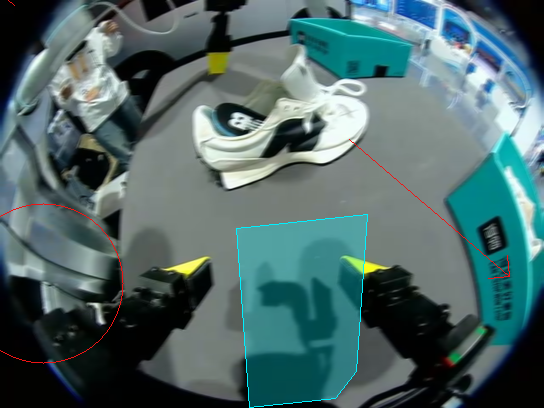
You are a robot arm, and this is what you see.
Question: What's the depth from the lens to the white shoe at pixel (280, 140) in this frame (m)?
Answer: 0.225

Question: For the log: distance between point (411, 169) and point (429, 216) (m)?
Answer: 0.091

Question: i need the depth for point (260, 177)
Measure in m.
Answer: 0.271

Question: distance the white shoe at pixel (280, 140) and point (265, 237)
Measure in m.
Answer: 0.129

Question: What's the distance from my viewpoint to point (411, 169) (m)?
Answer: 0.253

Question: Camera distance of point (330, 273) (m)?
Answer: 0.204

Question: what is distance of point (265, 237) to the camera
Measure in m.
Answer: 0.236

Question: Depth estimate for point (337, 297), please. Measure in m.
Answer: 0.187

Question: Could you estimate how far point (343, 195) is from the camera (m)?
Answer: 0.250

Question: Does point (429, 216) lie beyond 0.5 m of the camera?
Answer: No

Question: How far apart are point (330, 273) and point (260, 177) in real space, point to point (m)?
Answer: 0.169

